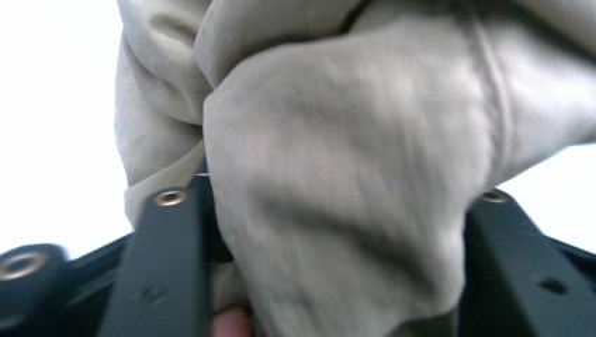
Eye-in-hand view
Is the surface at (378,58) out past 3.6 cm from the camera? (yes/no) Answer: yes
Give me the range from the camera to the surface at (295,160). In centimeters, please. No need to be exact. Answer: about 7 cm
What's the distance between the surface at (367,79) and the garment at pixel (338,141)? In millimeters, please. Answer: about 15 mm
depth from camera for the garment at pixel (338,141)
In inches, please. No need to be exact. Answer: about 3 in
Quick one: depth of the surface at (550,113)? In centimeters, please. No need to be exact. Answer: about 6 cm
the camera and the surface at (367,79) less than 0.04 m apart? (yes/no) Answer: no
